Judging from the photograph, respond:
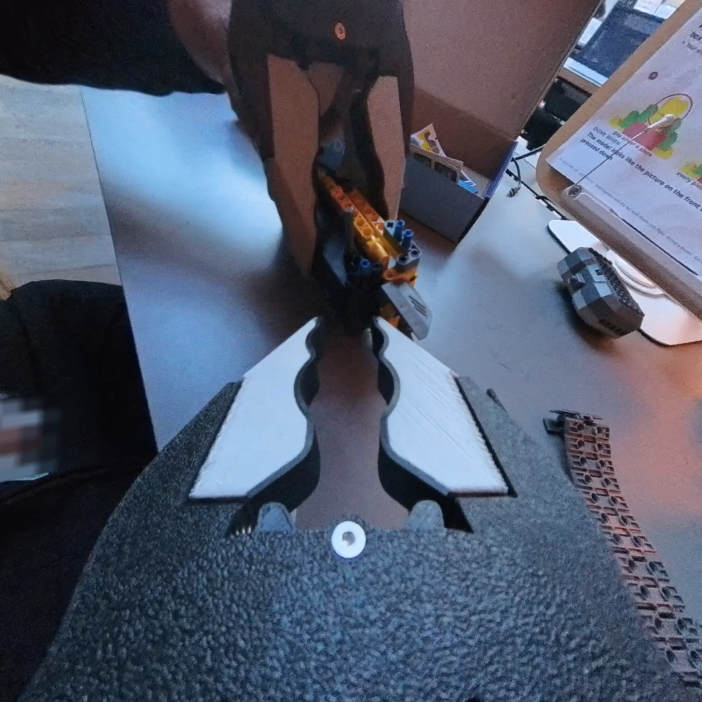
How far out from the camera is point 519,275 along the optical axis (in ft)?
1.122

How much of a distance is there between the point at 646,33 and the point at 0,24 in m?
3.048

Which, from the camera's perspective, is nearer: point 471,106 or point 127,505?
point 127,505

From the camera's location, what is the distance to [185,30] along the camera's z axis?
0.574 feet

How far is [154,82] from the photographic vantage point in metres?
0.205

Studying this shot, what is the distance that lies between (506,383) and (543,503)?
0.659ft

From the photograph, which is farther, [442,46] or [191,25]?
[442,46]

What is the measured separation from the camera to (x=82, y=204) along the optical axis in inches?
43.97

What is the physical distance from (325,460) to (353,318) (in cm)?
8.6

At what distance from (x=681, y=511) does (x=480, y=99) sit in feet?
1.732

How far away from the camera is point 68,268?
958 millimetres

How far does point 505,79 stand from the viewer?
41.1 cm

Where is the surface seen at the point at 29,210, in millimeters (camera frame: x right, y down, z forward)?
(-1140, -500, 1045)

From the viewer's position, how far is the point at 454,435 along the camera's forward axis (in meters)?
0.076

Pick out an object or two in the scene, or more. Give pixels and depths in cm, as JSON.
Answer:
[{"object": "stand", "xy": [645, 152], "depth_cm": 30.0}, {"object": "track strip", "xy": [623, 505], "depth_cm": 19.7}, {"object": "small box", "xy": [444, 197], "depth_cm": 31.1}]

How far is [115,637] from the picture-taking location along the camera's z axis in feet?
0.134

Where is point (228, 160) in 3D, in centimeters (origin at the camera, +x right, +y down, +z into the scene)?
(-12.9, -20.1, 31.0)
